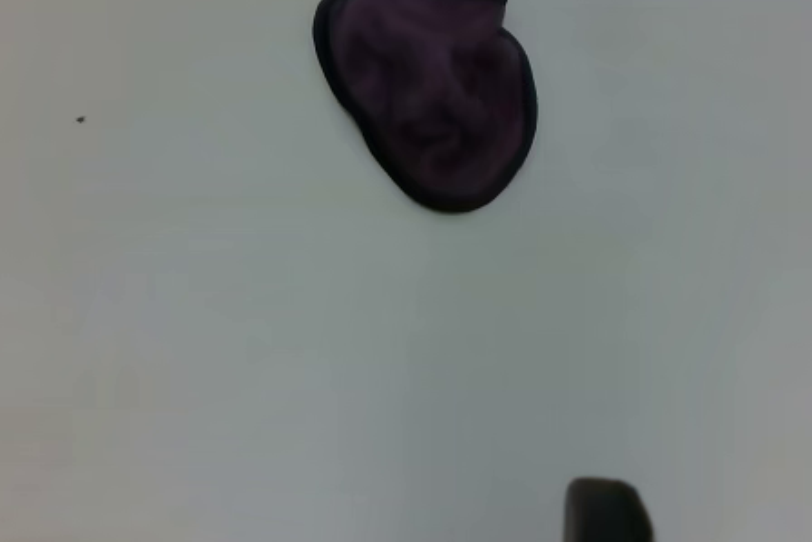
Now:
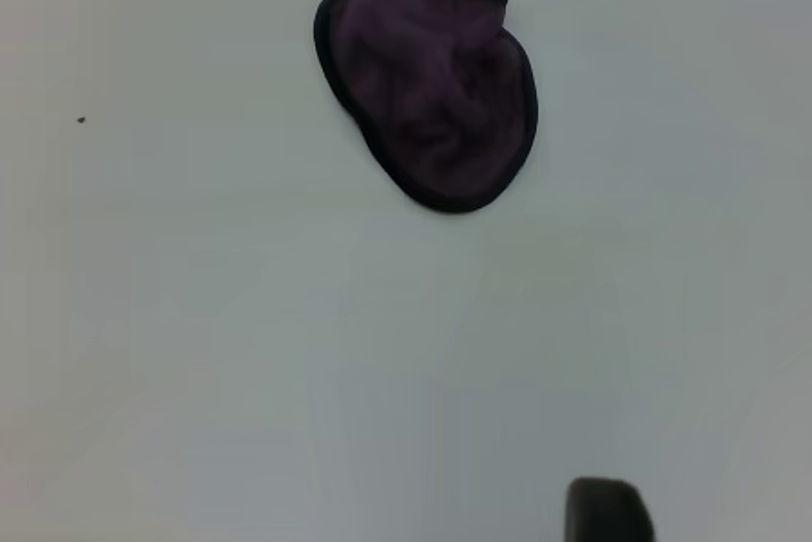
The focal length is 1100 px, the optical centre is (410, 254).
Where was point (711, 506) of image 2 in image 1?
[711, 505]
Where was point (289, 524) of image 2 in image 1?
[288, 524]
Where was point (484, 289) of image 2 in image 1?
[484, 288]
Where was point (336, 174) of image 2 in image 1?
[335, 174]
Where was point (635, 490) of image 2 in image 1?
[634, 490]
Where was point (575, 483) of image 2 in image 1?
[574, 483]
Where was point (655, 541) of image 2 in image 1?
[655, 540]
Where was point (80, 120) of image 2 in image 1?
[79, 120]
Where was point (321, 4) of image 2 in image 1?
[321, 3]
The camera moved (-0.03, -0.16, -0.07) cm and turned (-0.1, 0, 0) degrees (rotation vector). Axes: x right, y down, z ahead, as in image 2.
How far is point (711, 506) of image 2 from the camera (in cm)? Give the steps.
Match in image 1: (711, 505)
Lens distortion: small
With the camera's turn undone = (711, 505) rotated by (0.1, 0, 0) degrees = (711, 503)
Parallax in y = 503 − 506 = -3 px, too small to triangulate
Depth ≈ 50.0 cm
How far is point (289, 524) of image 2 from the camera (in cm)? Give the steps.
Match in image 1: (288, 524)
Lens distortion: small
With the camera's turn undone = (288, 524) rotated by (0.1, 0, 0) degrees = (288, 522)
Parallax in y = 522 − 524 = -2 px, too small to triangulate
Depth ≈ 47.8 cm
